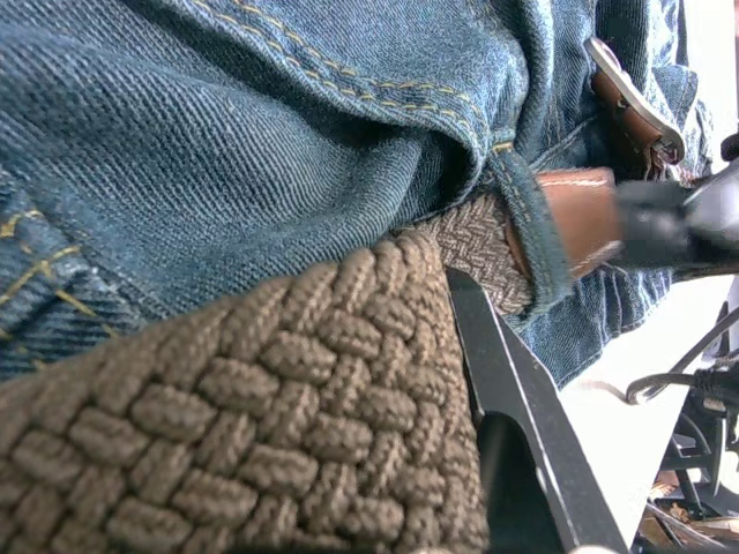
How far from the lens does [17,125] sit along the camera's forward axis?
61 millimetres

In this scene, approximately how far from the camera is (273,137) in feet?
0.255

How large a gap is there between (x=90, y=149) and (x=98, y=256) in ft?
0.053

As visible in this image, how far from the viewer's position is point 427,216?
101 mm

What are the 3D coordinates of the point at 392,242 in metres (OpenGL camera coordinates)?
(0.004, 0.005, -0.073)

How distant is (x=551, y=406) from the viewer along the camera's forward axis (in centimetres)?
6.3

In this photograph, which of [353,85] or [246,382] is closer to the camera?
[246,382]

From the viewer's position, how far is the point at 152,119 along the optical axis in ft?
0.223

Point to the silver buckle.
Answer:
(629,84)

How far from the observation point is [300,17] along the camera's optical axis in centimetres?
8.4

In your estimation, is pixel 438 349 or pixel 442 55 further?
pixel 442 55

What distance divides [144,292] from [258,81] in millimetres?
41

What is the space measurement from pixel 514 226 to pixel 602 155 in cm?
7.3

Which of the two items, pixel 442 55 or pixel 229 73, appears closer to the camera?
pixel 229 73

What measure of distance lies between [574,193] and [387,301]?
70mm

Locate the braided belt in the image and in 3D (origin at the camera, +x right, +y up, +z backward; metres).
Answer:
(288,428), at (-0.009, -0.017, -0.051)

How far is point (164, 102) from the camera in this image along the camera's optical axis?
6.8 cm

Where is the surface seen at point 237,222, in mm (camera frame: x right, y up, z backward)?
(-22, 9, -76)

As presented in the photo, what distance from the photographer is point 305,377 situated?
5.3 centimetres
